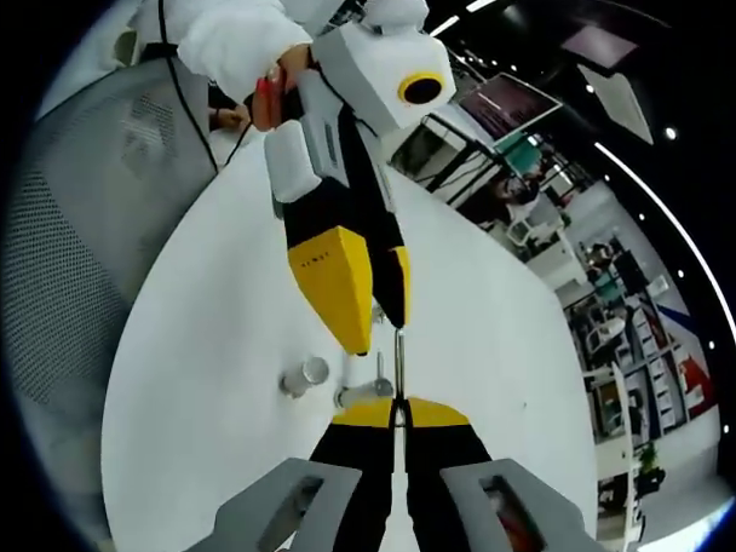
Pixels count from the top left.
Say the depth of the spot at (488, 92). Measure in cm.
About 59.2 cm.
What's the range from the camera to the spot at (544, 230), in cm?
The depth is 276.3 cm.
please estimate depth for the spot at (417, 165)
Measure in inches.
Around 90.7 in.
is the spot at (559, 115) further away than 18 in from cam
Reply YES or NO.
YES.
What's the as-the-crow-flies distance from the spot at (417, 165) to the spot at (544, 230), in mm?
Roughly 1948 mm in a straight line.
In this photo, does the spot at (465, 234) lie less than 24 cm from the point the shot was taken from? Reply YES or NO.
NO.
